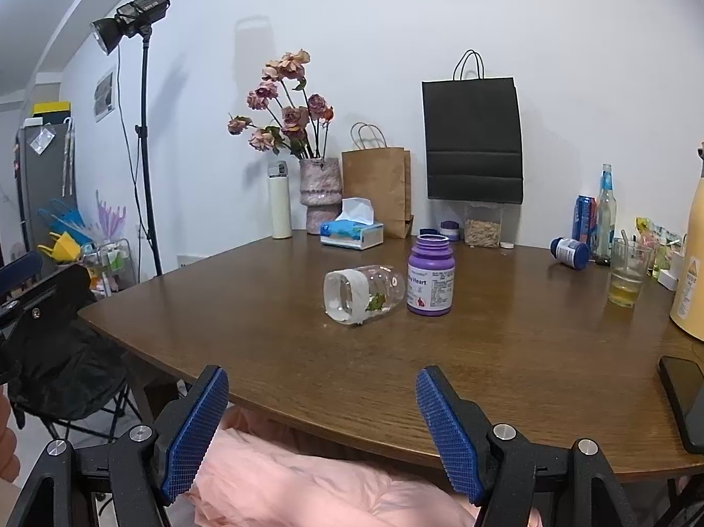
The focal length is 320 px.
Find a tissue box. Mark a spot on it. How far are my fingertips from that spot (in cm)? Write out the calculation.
Where the fingertips would meet: pixel (325, 370), depth ≈ 12.9 cm
Tissue box: pixel (340, 232), depth ≈ 77.6 cm
Forward = object depth − fingertip depth = 77.6 − 12.9 = 64.7 cm
Right of the fingertips ≈ 4.3 cm
Down from the fingertips ≈ -16.0 cm
Total distance = √(forward² + right² + down²) = √(64.7² + 4.3² + (-16.0)²) = 66.8 cm
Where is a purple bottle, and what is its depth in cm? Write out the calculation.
Position in the image: (432, 258)
Edges: (429, 315), (433, 234)
Size in pixels = √((433 − 429)² + (315 − 234)²) = 81 px
Actual size ≈ 10.5 cm
Depth = focal length × actual size / size in pixels = 320 × 10.5 / 81 = 41.5 cm
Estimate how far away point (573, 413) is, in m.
0.19
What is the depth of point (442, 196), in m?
0.75
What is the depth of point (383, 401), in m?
0.25
